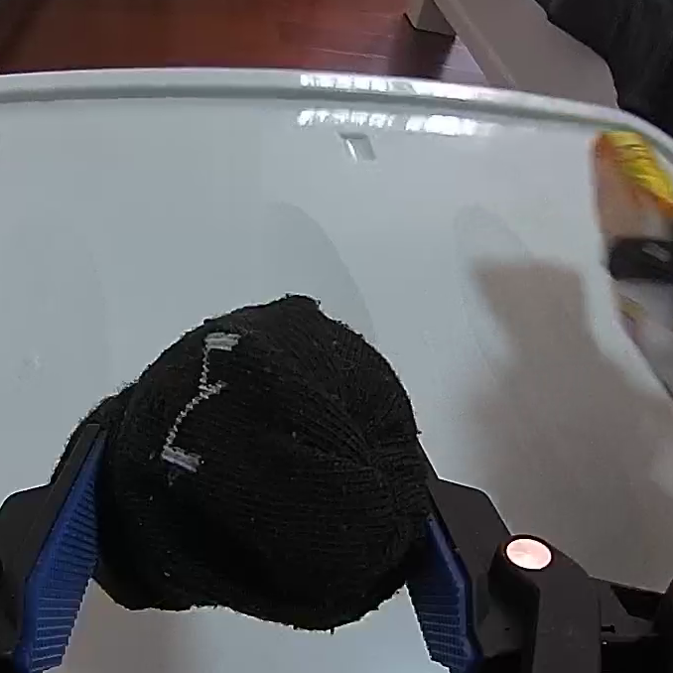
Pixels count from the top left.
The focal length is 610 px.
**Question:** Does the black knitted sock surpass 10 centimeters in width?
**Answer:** no

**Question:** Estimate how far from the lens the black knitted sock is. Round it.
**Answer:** 9 centimeters

